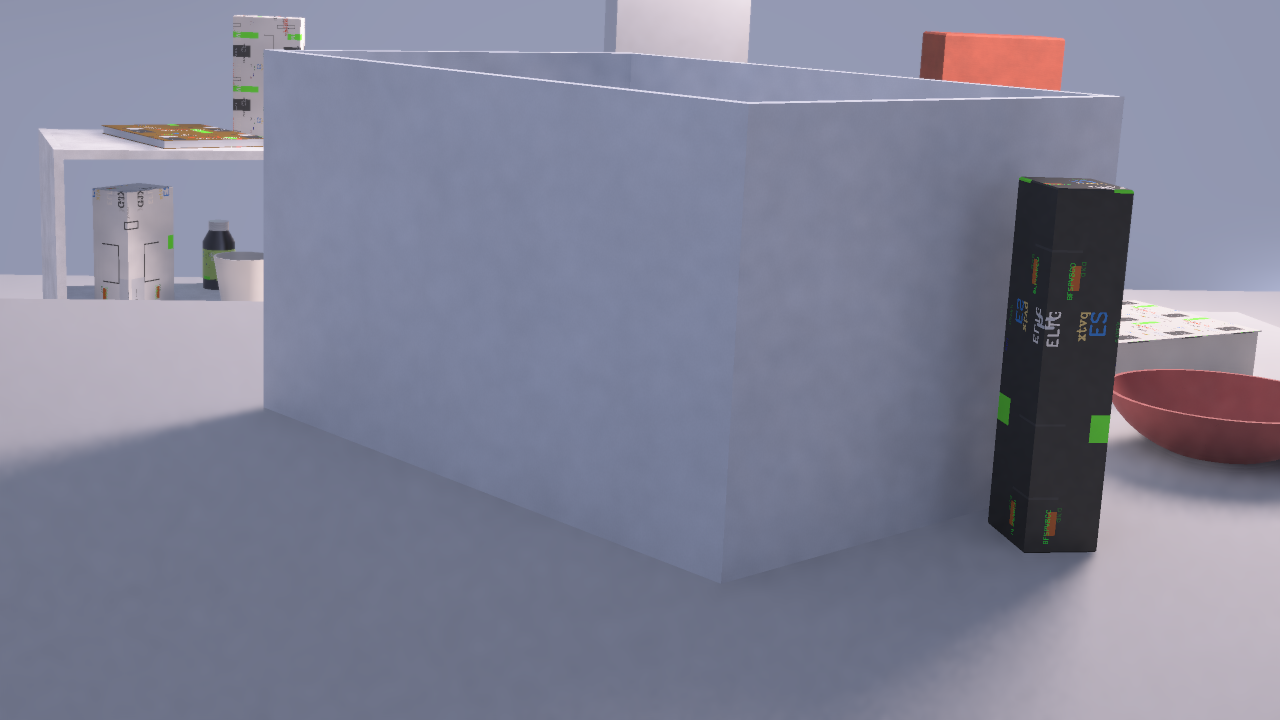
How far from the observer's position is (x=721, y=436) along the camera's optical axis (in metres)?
0.80

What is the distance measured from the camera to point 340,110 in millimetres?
993

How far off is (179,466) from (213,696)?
0.32 m

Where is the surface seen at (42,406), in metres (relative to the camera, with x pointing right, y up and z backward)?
(-0.365, -0.028, -1.069)

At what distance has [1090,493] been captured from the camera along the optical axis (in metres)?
0.87

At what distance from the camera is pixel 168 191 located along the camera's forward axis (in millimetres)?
2434

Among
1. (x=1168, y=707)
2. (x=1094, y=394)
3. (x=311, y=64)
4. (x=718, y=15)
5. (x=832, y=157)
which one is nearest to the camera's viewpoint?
(x=1168, y=707)

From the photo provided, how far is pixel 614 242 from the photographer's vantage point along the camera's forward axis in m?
0.84

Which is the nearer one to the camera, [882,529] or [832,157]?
[832,157]

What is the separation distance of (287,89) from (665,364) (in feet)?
1.13

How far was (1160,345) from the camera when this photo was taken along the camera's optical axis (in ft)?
4.13

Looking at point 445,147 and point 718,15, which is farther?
point 718,15

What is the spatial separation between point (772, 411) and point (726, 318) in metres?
0.05

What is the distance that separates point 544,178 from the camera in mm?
869

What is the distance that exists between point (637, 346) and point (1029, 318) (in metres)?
0.20

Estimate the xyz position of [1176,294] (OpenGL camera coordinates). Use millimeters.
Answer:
(1828, 223, -5967)

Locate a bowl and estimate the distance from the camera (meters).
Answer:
(1206, 402), 1.147 meters

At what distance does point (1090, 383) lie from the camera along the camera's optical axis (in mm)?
859
